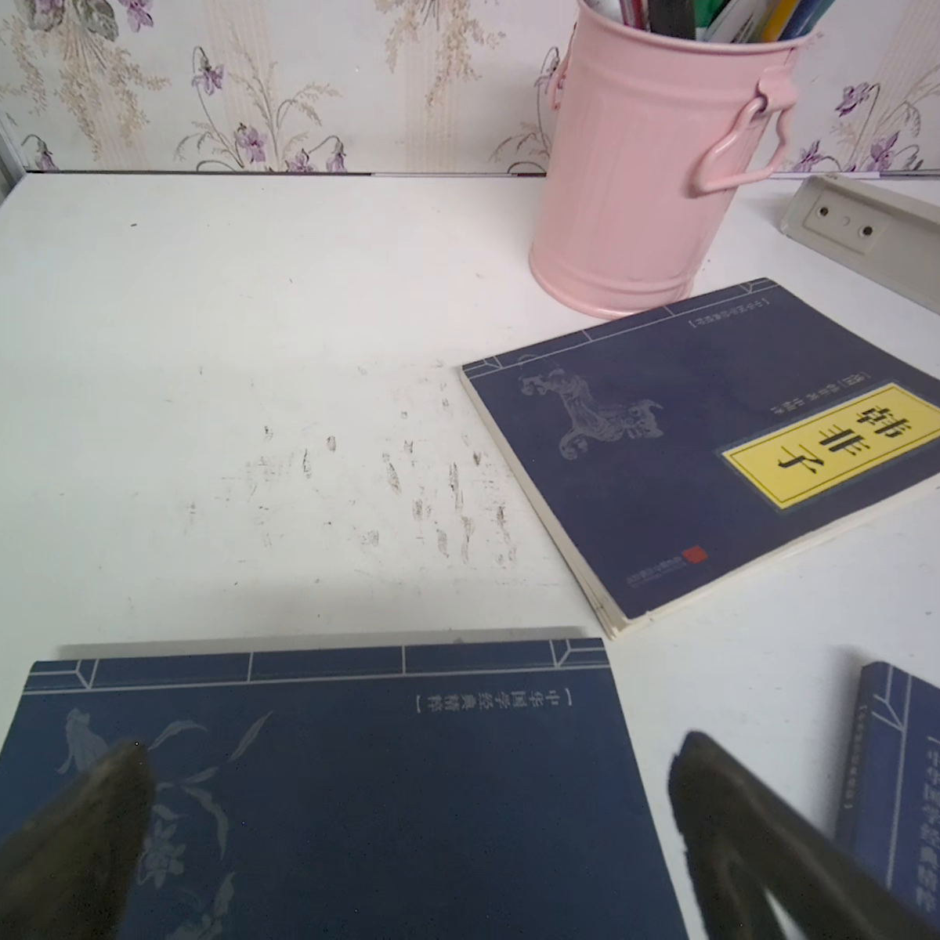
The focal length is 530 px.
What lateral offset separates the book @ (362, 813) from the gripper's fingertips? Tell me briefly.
Roughly 1.5 cm left for the book @ (362, 813).

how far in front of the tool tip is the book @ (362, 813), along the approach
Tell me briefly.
Approx. 2.8 cm.

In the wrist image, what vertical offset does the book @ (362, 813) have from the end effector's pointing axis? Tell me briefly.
Roughly 6.0 cm down.

